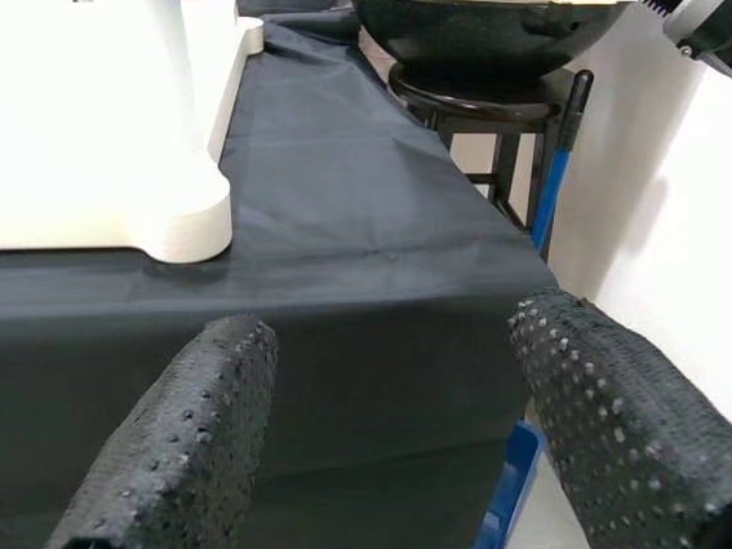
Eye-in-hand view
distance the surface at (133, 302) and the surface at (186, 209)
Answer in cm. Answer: approx. 6.4 centimeters
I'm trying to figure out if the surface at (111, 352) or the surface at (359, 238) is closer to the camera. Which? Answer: the surface at (111, 352)
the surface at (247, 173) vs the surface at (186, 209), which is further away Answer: the surface at (247, 173)
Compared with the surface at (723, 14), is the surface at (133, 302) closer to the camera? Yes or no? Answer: no
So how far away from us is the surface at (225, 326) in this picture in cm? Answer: approx. 8.7 centimeters
